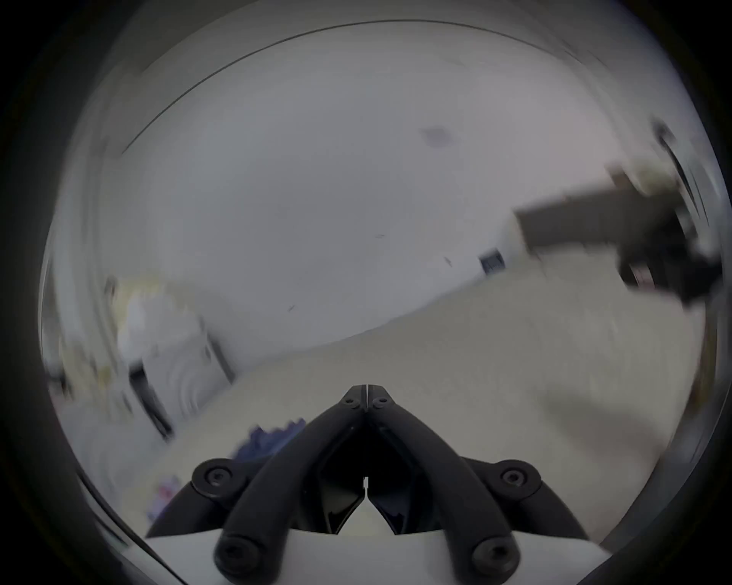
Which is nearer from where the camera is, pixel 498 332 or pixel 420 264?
pixel 498 332

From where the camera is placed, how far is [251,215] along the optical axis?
115.1 cm

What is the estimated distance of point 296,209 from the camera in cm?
116.0

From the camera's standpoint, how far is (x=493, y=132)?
1106 millimetres

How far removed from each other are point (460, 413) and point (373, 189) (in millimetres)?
1170

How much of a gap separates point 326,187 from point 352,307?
0.718 m

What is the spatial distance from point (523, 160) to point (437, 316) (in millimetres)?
1424

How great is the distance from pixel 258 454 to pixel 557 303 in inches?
37.57

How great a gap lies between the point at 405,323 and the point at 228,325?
1136 mm

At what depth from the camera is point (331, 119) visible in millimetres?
1079

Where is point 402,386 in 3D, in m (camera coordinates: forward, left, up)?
(0.522, -0.093, -0.241)

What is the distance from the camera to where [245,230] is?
1163mm

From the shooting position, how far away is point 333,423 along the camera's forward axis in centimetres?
7.5

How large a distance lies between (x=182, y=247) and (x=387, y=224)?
1439 millimetres

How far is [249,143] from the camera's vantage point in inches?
42.27

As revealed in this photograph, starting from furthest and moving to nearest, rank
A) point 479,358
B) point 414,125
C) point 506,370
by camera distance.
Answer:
1. point 414,125
2. point 479,358
3. point 506,370

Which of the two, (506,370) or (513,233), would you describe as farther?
(513,233)

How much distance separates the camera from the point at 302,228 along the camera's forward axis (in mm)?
1178

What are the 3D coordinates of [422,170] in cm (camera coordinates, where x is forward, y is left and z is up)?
(115.1, -34.2, 74.9)

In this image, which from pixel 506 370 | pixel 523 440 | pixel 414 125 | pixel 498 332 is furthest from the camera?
pixel 414 125

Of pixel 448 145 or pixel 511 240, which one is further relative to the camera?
pixel 511 240

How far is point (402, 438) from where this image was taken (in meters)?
0.064

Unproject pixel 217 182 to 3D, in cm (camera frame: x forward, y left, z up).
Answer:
(110.3, 100.4, 74.6)
